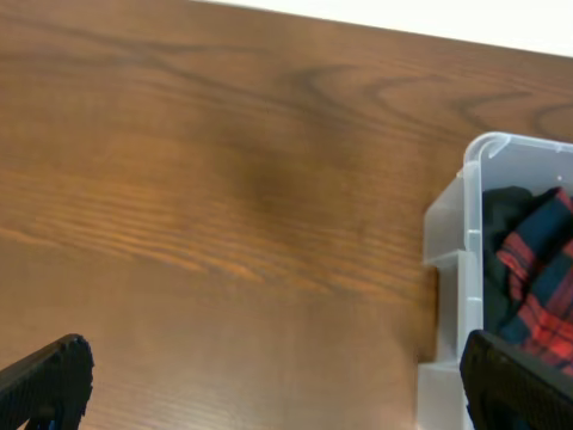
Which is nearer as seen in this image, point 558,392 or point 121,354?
point 558,392

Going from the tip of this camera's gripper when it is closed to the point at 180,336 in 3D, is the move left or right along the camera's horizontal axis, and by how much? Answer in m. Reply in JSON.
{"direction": "left", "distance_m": 0.100}

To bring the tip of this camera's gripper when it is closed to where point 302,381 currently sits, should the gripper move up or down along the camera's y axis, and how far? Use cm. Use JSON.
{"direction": "down", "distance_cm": 12.9}

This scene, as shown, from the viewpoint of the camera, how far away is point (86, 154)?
0.428 meters

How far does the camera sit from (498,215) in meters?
0.373

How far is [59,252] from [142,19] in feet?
1.023

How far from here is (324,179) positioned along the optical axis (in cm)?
44.2

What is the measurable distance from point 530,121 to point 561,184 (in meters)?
0.166

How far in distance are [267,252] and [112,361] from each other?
7.35 inches

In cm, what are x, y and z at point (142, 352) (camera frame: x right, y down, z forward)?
(-14.2, 13.6, 37.3)

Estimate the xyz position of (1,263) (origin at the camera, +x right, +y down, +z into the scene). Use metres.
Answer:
(-0.297, 0.050, 0.386)

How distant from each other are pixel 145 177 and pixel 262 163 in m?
0.132

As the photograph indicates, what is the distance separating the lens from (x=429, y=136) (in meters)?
0.469

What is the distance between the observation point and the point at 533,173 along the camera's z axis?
345 mm

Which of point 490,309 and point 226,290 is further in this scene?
point 226,290

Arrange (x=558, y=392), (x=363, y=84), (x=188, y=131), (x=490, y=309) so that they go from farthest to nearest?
(x=363, y=84) → (x=188, y=131) → (x=490, y=309) → (x=558, y=392)

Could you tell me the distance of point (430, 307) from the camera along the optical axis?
40.8 centimetres

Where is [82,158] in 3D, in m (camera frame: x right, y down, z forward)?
(-0.231, -0.064, 0.427)

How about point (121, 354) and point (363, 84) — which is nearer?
point (121, 354)

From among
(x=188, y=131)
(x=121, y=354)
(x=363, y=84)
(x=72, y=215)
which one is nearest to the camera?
(x=121, y=354)

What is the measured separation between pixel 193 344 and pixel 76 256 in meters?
0.154

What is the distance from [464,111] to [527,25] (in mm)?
132

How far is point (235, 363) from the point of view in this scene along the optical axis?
378 millimetres

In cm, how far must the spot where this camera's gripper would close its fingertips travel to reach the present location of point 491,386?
4.9

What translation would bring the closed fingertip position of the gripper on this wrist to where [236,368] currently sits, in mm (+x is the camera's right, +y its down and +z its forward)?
(-43, 116, 281)

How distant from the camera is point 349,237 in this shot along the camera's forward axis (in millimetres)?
424

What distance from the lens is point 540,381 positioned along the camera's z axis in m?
0.072
